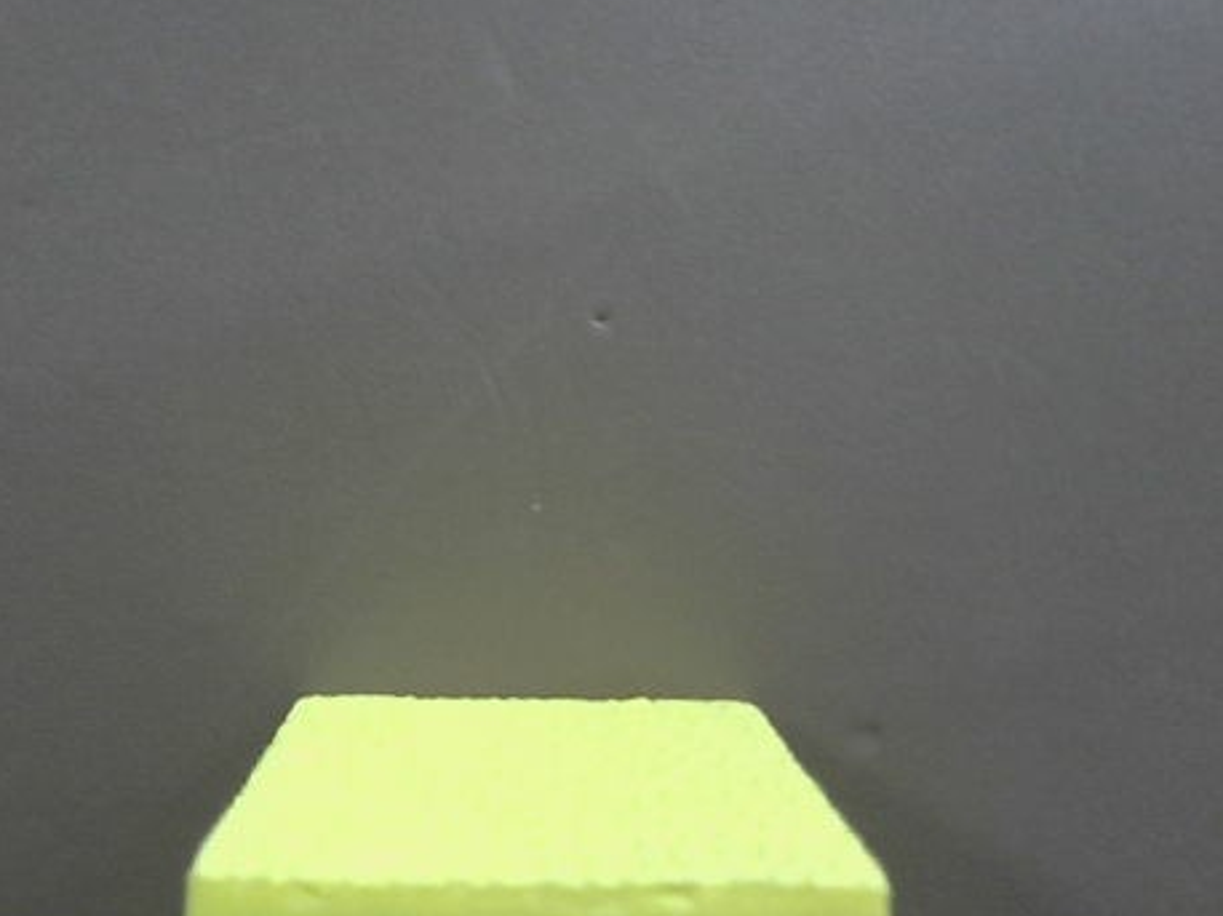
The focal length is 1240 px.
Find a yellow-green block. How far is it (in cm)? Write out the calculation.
Pixel: (425, 863)
Opposite edges: (196, 861), (874, 861)
Size in pixels = 874 - 196 = 678 px
Actual size ~ 6.0 cm
Distance = focal length * actual size / size in pixels = 1240 * 6.0 / 678 = 11.0 cm
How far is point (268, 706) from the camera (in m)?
0.167
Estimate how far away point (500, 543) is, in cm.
16.7
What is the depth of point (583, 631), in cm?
16.6
